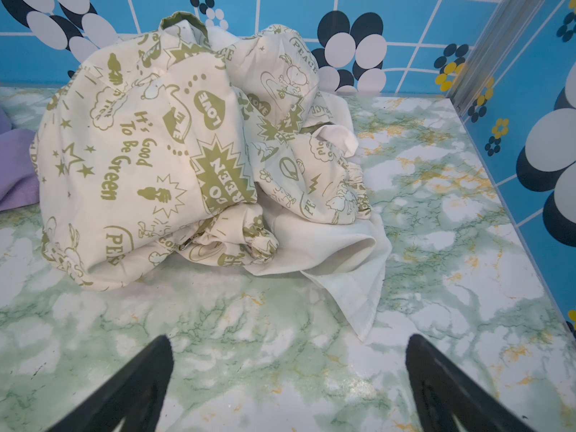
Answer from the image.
Which one is deeper in the image, the spot at pixel [50, 414] or the spot at pixel [108, 199]? Reply in plain English.
=> Farther: the spot at pixel [50, 414]
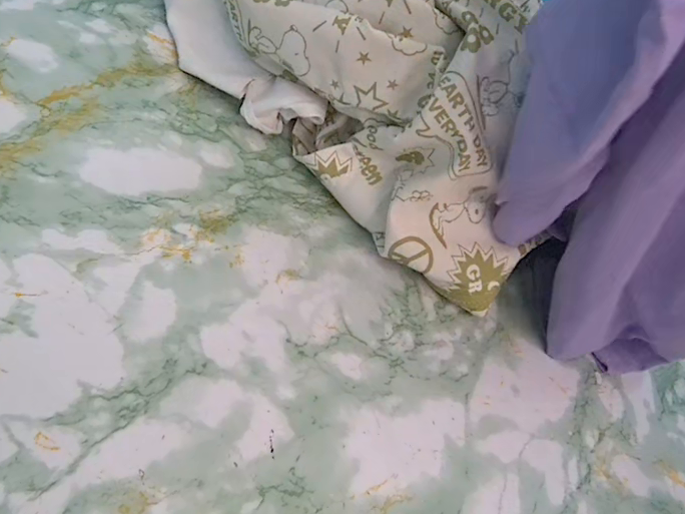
Which one is deeper in the image, the spot at pixel [247, 501] or the spot at pixel [368, 1]? Reply in plain English.
=> Farther: the spot at pixel [368, 1]
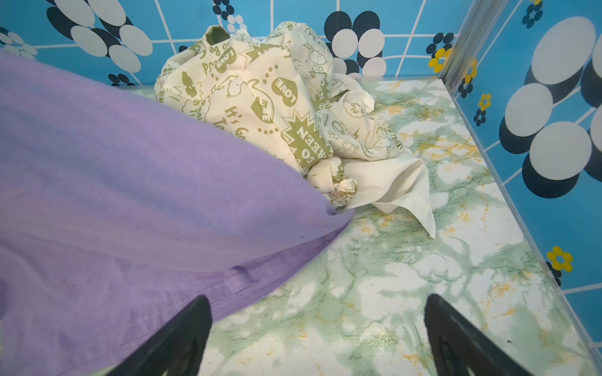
Which one is deeper in the image, the spot at pixel [386, 80] or the spot at pixel [449, 259]? Reply in plain English.
=> Farther: the spot at pixel [386, 80]
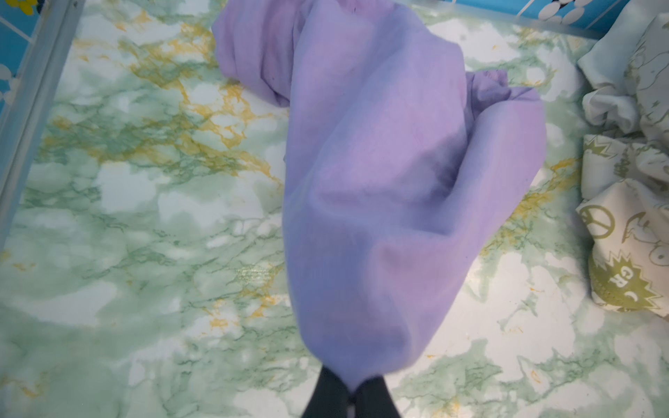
Which one is deeper in the image, the spot at pixel [121, 249] or the spot at pixel [609, 115]? Reply in plain English.
=> Farther: the spot at pixel [609, 115]
